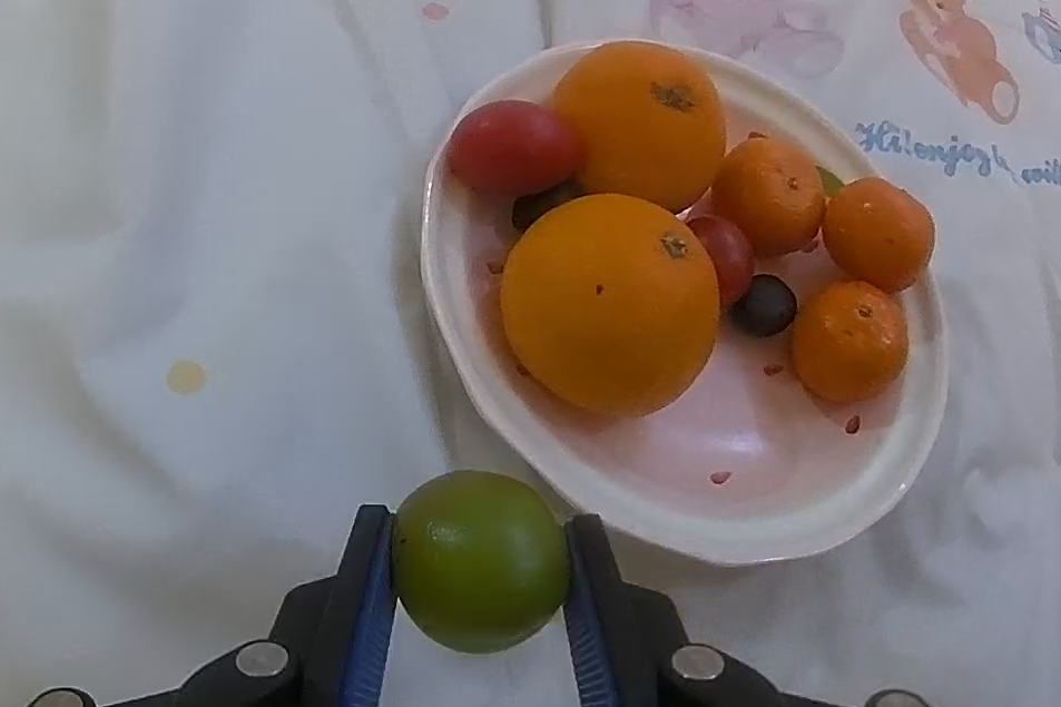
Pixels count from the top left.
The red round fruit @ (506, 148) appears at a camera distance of 19.8 cm.
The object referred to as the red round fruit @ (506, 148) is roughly 4.3 cm long.
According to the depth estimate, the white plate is 21.0 cm from the camera.
